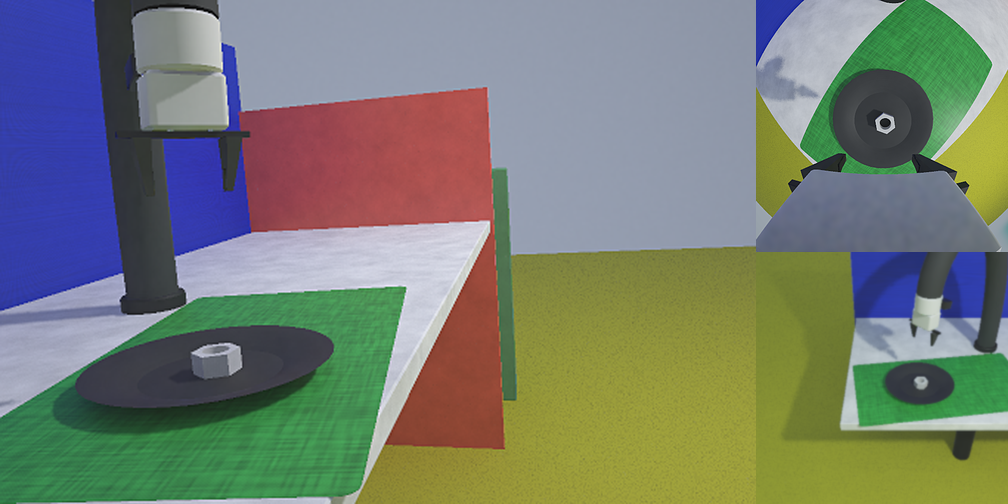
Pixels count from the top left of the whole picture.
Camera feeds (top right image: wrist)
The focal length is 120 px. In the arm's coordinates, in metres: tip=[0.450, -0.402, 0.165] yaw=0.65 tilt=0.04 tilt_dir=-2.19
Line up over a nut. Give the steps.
Nut: at (884, 128)
Spot straight below the gripper: (882, 121)
Error right in the image ~ 0.005 m
Error up in the image ~ -0.012 m
Image right, in the arm's axes = (cos(yaw), sin(yaw)) = (cos(0.65), sin(0.65)) = (0.796, 0.605)
Image up, in the arm's axes = (-sin(yaw), cos(yaw)) = (-0.605, 0.796)
Move = error right * image right + error up * image up = 0.005 * (0.796, 0.605) + (-0.012) * (-0.605, 0.796) = (0.011, -0.007) m
Target = tip + move = (0.450, -0.402) + (0.011, -0.007) = (0.461, -0.409) m
Distance to move = sqrt(0.011**2 + (-0.007)**2) = 0.013 m
Lined up before the move (within 0.02 m)? 0.013 < 0.02, so yes
